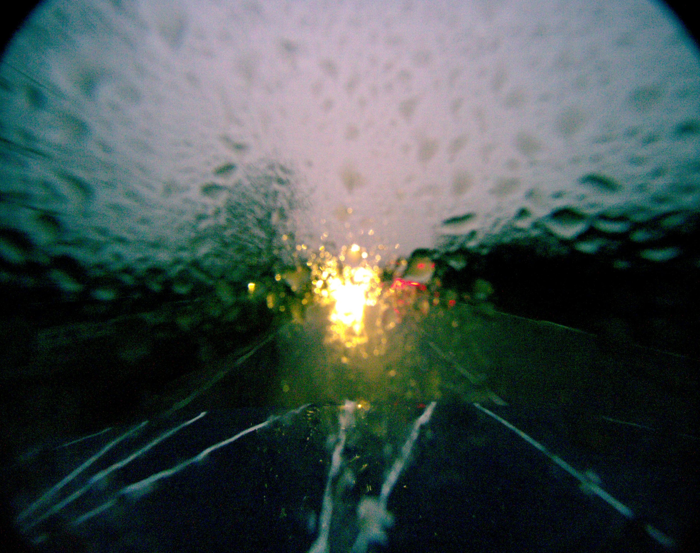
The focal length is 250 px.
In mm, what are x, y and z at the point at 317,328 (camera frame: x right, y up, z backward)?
(-1134, -1637, -8232)

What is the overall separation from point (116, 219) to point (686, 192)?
17.8m

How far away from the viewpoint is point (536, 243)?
14.0 m

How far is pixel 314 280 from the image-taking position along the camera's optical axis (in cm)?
3707

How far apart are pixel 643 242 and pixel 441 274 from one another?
65.9 feet

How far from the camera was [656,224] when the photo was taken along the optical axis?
33.0ft

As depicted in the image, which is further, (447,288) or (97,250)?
(447,288)

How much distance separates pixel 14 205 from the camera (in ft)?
16.1

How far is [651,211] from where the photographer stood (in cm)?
879

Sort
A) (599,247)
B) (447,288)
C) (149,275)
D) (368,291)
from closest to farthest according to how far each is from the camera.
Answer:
1. (149,275)
2. (599,247)
3. (447,288)
4. (368,291)

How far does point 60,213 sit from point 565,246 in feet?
65.7

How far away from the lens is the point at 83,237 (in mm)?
7012

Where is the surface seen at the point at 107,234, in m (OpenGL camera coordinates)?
(-7.28, 1.34, -7.35)

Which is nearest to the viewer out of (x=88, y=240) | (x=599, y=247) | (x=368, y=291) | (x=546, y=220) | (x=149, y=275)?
(x=88, y=240)

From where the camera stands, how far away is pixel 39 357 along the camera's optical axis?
891 cm

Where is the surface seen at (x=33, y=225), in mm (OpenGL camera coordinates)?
(-7264, 1235, -5615)

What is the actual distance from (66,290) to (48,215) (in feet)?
55.8

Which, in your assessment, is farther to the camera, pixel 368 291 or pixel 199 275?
pixel 368 291

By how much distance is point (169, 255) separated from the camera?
9716 millimetres

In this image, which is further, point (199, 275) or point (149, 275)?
point (199, 275)

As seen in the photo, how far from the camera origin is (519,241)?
613 inches

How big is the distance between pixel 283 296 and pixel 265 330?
15.7 meters

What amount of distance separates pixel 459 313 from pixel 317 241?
6383 centimetres
